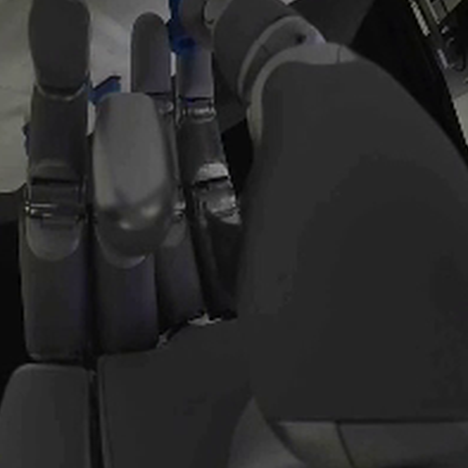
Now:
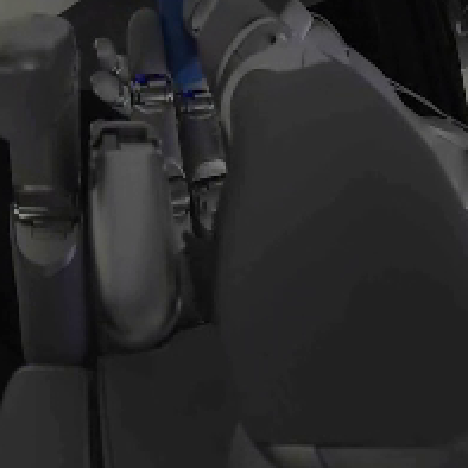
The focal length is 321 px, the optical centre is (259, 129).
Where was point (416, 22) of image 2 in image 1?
[403, 69]
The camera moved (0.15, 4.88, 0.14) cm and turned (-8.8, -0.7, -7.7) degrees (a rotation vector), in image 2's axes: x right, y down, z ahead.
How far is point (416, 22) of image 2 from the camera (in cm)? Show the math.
Same point in image 1: (403, 69)
Lens distortion: too large to triangulate
Estimated depth: about 126.1 cm
